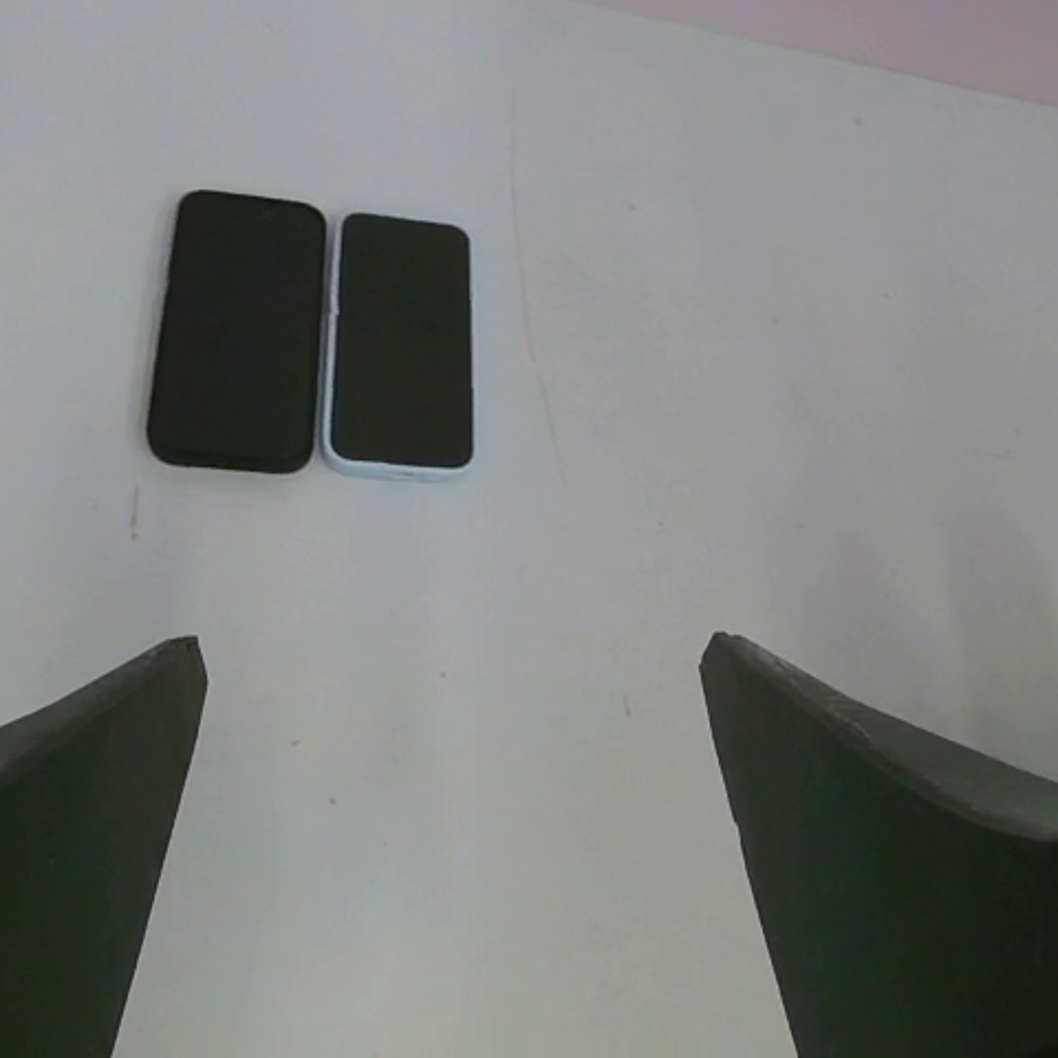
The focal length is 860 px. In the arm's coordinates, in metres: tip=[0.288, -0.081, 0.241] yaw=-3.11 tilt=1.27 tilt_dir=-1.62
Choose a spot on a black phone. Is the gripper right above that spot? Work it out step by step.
Black phone: pixel (241, 318)
Going straight down, the gripper lands at: (333, 780)
Error right in the picture ≈ -0.055 m
Error up in the picture ≈ 0.214 m
Picture right, in the arm's axes = (cos(yaw), sin(yaw)) = (cos(-3.11), sin(-3.11)) = (-1.000, -0.032)
Picture up, in the arm's axes = (-sin(yaw), cos(yaw)) = (0.032, -1.000)
Move = error right × picture right + error up × picture up = -0.055 × (-1.000, -0.032) + 0.214 × (0.032, -1.000) = (0.062, -0.212) m
Goal = tip + move = (0.288, -0.081) + (0.062, -0.212) = (0.350, -0.293) m
Distance to move = √(0.062² + (-0.212)²) = 0.221 m
Lined up (within 0.02 m)? 0.221 ≥ 0.02, so no
